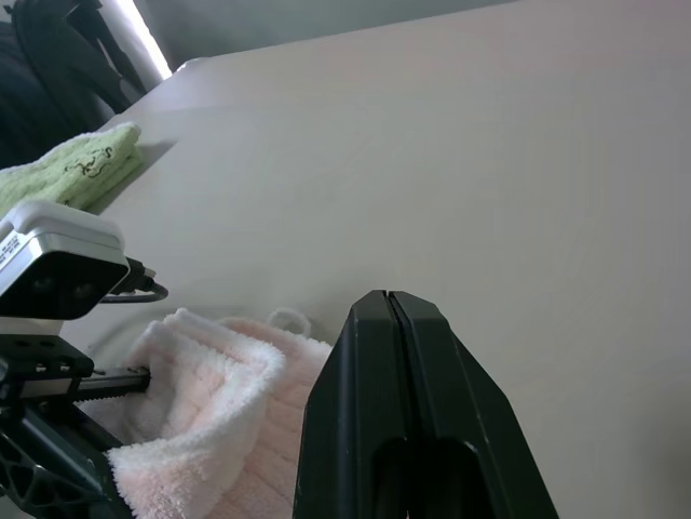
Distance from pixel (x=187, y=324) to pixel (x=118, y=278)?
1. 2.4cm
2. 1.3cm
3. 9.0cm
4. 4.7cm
4
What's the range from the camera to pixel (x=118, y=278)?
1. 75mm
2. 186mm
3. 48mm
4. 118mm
2
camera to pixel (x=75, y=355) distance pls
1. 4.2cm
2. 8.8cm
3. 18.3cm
3
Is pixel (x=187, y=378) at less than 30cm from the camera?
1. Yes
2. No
1
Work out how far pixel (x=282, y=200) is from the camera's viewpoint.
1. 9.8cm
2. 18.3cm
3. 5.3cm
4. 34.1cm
4
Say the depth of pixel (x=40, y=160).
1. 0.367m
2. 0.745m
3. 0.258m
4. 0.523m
4
